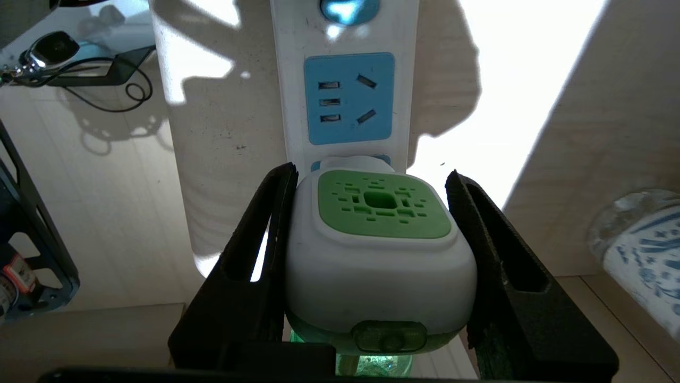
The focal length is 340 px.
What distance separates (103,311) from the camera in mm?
1431

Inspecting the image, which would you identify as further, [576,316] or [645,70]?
[645,70]

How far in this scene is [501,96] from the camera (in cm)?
18.0

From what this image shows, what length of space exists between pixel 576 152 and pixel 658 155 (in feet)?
0.202

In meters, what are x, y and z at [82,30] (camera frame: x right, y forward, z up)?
(-0.475, 0.616, 0.294)

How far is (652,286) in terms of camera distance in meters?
0.203

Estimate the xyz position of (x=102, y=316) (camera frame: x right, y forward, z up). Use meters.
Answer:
(-1.010, 1.417, -0.525)

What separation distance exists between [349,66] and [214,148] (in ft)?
0.283

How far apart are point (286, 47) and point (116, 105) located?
38.77 inches

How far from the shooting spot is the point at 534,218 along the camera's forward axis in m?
0.241

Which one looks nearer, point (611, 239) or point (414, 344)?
point (414, 344)

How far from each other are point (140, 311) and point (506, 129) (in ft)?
5.428

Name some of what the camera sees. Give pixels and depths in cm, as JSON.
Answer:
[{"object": "power strip", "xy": [346, 96], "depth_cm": 13.4}]

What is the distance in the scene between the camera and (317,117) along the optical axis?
0.449 feet

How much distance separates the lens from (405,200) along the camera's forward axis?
91mm

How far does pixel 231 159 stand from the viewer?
0.180 m

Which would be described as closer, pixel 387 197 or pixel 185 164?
pixel 387 197

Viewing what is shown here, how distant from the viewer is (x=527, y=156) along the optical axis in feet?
0.677
